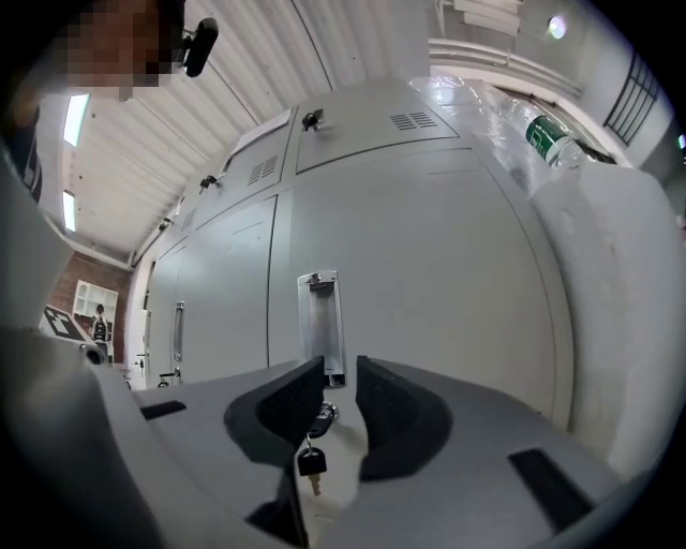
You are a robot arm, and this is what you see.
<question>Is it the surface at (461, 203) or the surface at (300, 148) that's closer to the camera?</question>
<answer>the surface at (461, 203)</answer>
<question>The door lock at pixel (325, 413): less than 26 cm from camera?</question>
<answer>yes</answer>
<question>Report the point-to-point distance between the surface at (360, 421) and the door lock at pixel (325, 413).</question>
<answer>about 3.1 cm</answer>
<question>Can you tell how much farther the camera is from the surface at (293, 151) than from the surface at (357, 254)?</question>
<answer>about 9.9 cm</answer>
